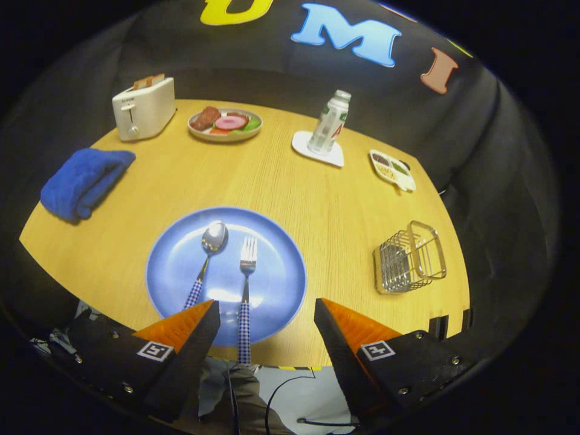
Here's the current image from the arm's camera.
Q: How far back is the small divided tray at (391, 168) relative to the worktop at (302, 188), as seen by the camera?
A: 146 millimeters
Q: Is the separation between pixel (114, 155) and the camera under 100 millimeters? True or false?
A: False
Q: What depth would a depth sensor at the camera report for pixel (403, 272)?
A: 291 millimeters
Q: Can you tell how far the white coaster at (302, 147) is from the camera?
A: 496 millimeters
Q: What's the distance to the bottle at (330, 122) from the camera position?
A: 416 millimeters
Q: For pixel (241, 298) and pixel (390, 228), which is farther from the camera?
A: Pixel (390, 228)
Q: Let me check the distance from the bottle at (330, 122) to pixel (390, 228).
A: 309 millimeters
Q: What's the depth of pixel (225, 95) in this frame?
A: 587 millimeters
